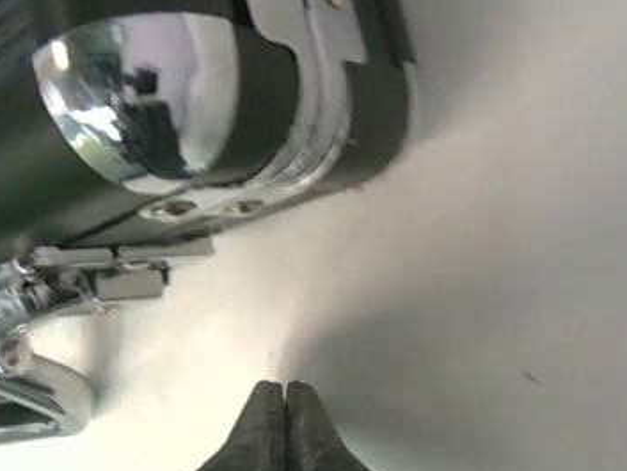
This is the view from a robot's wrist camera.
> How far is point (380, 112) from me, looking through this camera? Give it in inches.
4.2 in
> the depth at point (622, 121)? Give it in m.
0.113 m
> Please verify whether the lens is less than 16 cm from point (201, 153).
Yes
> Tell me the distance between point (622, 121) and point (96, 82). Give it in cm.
7.4 cm
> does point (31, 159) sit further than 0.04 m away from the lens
Yes
